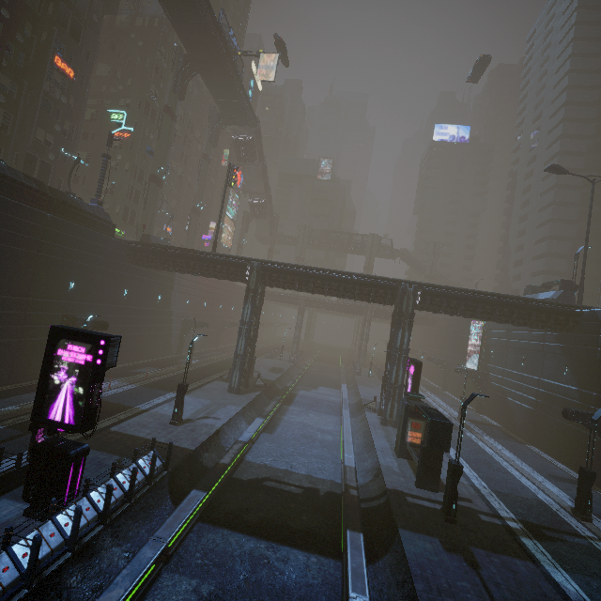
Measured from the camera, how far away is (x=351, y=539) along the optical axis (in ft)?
37.9

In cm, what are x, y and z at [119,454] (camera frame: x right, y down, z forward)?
(-845, 722, 1404)

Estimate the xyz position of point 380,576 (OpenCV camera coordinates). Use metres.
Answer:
(2.86, 9.80, 10.69)

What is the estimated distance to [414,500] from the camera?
47.1 ft

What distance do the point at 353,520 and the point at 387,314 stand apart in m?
49.6

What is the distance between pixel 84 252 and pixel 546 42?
92.2 m

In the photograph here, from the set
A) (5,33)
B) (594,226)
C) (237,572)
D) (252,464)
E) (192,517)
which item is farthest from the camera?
(594,226)

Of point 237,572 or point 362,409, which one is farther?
point 362,409

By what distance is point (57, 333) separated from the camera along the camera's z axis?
396 inches

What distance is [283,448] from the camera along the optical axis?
20094mm

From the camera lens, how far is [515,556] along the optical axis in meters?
11.6

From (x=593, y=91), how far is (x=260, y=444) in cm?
7717

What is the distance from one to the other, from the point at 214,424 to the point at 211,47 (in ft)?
140

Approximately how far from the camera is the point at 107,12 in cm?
3641

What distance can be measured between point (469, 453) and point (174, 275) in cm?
3489

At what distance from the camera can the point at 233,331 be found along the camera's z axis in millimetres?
61219

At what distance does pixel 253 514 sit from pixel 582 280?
33.8 meters

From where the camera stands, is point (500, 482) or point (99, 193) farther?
point (99, 193)

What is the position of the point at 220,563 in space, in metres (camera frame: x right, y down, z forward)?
(-2.77, 9.07, 10.35)

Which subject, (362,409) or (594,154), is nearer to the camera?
(362,409)

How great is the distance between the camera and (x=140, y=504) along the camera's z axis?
37.3 feet

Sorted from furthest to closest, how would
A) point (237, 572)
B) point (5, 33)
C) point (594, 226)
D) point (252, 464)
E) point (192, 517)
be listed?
point (594, 226)
point (5, 33)
point (252, 464)
point (192, 517)
point (237, 572)

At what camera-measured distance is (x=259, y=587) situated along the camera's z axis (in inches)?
383
